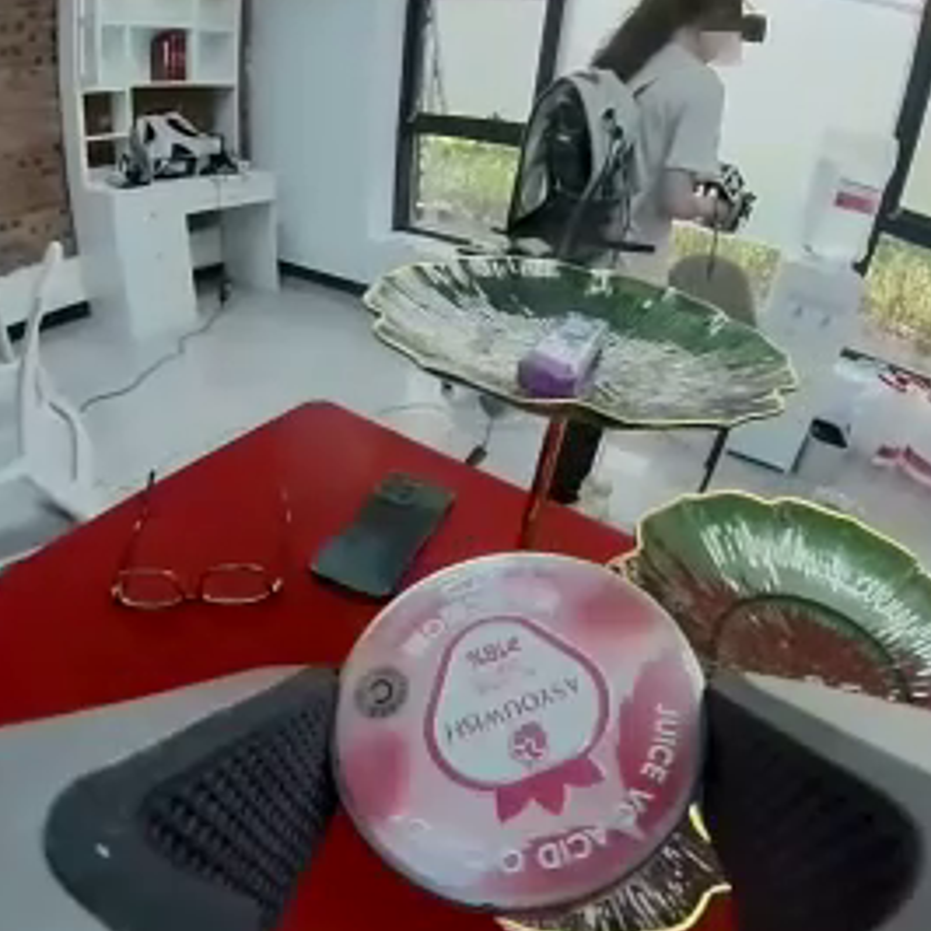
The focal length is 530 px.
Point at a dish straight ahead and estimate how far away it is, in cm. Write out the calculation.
Position in the image: (421, 316)
Edge pixels: (365, 291), (791, 392)
Span in the image = √((791 − 365)² + (392 − 291)²) = 438 px
Real span ≈ 16.6 cm
Distance from the camera = focal length × real span ÷ span in the image = 530 × 16.6 ÷ 438 = 20.1 cm
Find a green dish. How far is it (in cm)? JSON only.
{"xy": [820, 596], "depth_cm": 21.6}
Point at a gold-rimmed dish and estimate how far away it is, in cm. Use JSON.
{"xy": [635, 904], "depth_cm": 20.5}
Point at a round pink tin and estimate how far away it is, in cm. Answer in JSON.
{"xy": [516, 729], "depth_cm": 8.1}
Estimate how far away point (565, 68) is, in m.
2.470
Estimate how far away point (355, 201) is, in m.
3.048
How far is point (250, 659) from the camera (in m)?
0.337
